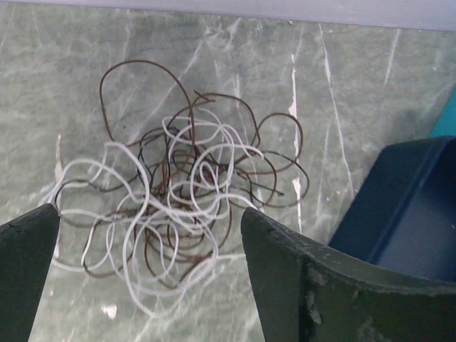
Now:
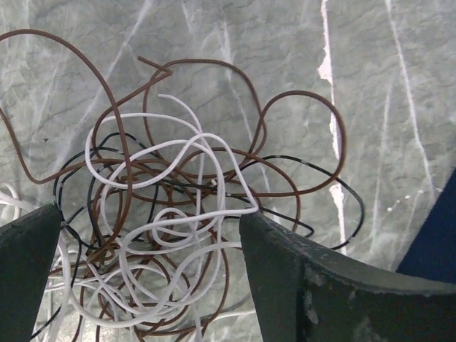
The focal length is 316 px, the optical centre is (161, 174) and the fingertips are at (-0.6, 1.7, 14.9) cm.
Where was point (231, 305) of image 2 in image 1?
[227, 250]
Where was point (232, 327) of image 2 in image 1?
[227, 265]
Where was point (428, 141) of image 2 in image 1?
[350, 160]
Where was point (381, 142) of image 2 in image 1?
[323, 157]
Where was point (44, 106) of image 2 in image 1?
[126, 106]
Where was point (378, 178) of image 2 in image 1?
[321, 178]
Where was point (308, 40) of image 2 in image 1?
[284, 91]
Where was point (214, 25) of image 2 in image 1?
[231, 75]
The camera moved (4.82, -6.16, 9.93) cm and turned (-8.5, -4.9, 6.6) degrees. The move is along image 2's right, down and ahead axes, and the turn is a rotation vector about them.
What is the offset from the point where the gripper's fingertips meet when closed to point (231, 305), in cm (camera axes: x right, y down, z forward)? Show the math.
Same point in image 1: (227, 250)
Lens distortion: small
Corrected for the turn = (227, 250) rotated by (8.5, 4.9, -6.6) degrees = (260, 193)
Disparity in y = 193 - 305 = -112 px
Pixels from centre = 193 - 174 = 19 px
Depth = (focal length * move down - pixels from centre * move ahead) / disparity = (316 * (-6.16) - 19 * 9.93) / (-112) = (-1946.56 - 188.67) / (-112) = -2135.23 / (-112) = 19.1 cm
Right of the camera = (x - centre x) * depth / focal length = (231 - 161) * 19.1 / 316 = 4.2 cm
Down from the camera = (y - centre y) * depth / focal length = (305 - 174) * 19.1 / 316 = 7.9 cm
Offset = (right, down, depth) - fingertips = (4.2, 7.9, 19.1) - (-0.6, 1.7, 14.9) = (4.8, 6.2, 4.2) cm
Would closing now pinch that exact spot? no
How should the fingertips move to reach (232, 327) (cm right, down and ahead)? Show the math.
Same point in image 1: (227, 265)
Lens distortion: small
Corrected for the turn = (227, 265) rotated by (8.5, 4.9, -6.6) degrees = (261, 208)
Disparity in y = 208 - 327 = -119 px
Pixels from centre = 208 - 174 = 34 px
Depth = (focal length * move down - pixels from centre * move ahead) / disparity = (316 * (-6.16) - 34 * 9.93) / (-119) = (-1946.56 - 337.62) / (-119) = -2284.18 / (-119) = 19.2 cm
Right of the camera = (x - centre x) * depth / focal length = (232 - 161) * 19.2 / 316 = 4.3 cm
Down from the camera = (y - centre y) * depth / focal length = (327 - 174) * 19.2 / 316 = 9.3 cm
Offset = (right, down, depth) - fingertips = (4.3, 9.3, 19.2) - (-0.6, 1.7, 14.9) = (4.9, 7.6, 4.3) cm
Would closing now pinch that exact spot? no
